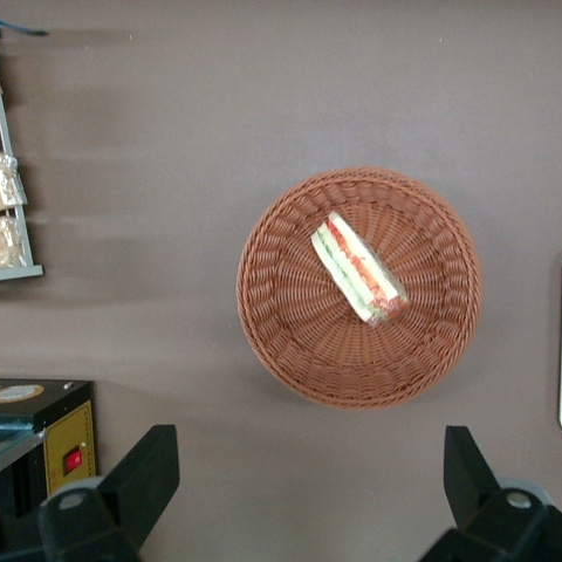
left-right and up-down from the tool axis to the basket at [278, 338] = left: 8 centimetres and down: 8 centimetres
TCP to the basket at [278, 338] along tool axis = 41 centimetres
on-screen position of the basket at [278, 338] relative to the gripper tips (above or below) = above
